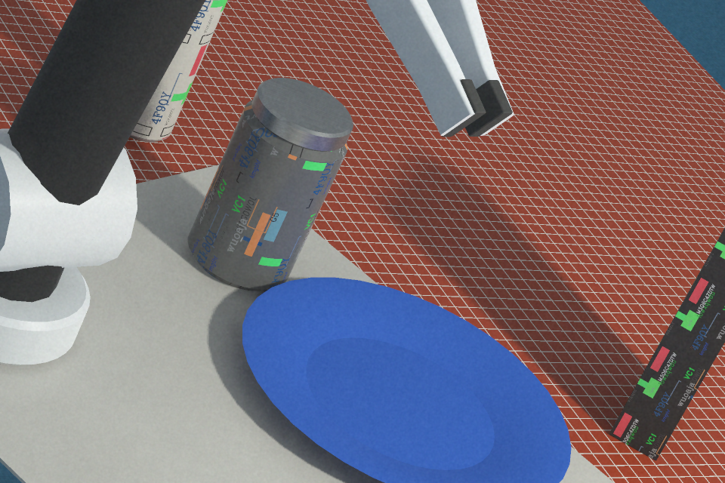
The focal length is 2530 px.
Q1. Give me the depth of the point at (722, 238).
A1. 1.72 metres

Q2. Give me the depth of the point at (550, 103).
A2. 2.24 metres

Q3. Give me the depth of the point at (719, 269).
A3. 1.73 metres

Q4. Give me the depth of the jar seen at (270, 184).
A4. 1.72 metres

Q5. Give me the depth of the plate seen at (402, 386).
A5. 1.74 metres

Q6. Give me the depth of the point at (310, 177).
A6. 1.72 metres

